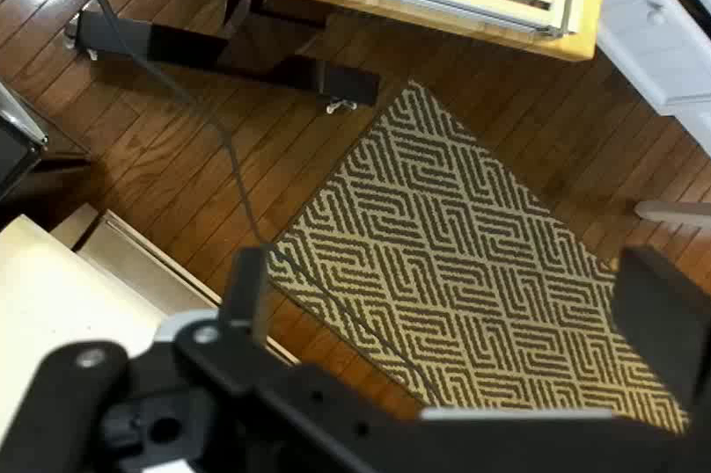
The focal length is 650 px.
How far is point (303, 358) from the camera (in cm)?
149.5
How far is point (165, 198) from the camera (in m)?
1.402
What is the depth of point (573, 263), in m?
1.654
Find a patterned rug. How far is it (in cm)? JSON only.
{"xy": [457, 265], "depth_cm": 157.5}
